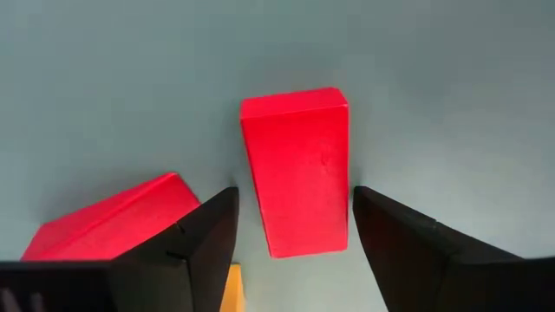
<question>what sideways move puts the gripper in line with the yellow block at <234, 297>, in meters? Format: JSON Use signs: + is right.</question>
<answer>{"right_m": -0.028}</answer>
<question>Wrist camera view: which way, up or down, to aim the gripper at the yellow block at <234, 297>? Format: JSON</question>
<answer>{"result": "down"}</answer>
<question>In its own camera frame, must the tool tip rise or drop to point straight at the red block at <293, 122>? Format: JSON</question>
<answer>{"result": "up"}</answer>
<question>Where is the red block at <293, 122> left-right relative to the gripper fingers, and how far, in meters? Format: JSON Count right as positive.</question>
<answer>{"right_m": -0.005}</answer>
